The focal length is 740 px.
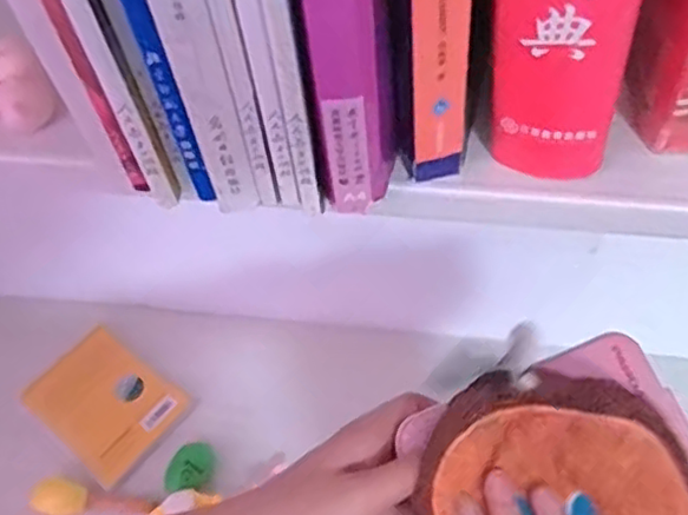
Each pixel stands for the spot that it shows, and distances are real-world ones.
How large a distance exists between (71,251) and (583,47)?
0.653m

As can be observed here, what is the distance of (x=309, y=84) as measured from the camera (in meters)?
0.211

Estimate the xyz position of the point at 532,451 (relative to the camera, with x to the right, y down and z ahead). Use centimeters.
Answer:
(8.9, 9.2, 34.4)

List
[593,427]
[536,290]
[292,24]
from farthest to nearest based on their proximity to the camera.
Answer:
1. [536,290]
2. [593,427]
3. [292,24]

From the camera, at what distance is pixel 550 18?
0.206 m

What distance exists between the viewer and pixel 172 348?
2.591 ft

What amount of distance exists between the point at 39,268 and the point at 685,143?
68.9 centimetres

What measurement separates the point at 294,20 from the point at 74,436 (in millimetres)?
653

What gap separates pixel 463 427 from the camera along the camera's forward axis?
339 millimetres

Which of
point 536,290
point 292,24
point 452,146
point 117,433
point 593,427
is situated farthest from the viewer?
point 117,433

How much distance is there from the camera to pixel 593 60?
21.4 cm

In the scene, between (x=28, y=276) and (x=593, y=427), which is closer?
(x=593, y=427)

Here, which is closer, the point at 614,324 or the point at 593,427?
the point at 593,427

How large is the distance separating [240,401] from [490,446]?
45.1 cm

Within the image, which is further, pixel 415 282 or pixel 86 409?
pixel 86 409

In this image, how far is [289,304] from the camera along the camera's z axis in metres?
0.757

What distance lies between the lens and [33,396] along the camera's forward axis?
2.515 ft

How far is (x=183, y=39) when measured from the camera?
0.202 m

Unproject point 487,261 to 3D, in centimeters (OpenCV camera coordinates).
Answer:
(13.0, 0.3, 65.8)

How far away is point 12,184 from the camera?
0.696 metres

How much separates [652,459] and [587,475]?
0.099 feet

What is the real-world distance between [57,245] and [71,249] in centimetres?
1.4

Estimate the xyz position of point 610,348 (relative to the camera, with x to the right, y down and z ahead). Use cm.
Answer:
(13.8, 4.7, 37.3)
